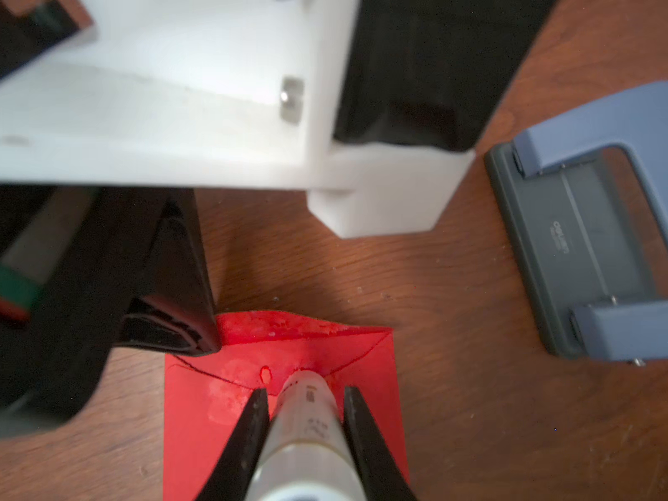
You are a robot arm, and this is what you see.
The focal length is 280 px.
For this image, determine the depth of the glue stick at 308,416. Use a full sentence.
The glue stick at 308,416 appears at a camera distance of 2.7 in.
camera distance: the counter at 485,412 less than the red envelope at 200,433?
No
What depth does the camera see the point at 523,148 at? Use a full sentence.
The range from the camera to the point at 523,148 is 5.8 in.
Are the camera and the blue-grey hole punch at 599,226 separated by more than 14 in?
No
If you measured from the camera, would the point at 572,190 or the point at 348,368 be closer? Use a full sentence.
Of the point at 572,190 and the point at 348,368, the one in front from the camera's view is the point at 348,368.
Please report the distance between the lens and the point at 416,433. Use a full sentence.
Seen from the camera, the point at 416,433 lies at a depth of 5.4 in.
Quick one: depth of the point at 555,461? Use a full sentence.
From where the picture was taken, the point at 555,461 is about 5.7 in away.
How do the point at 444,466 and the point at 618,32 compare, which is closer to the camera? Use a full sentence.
Between the point at 618,32 and the point at 444,466, the nearer to the camera turns out to be the point at 444,466.
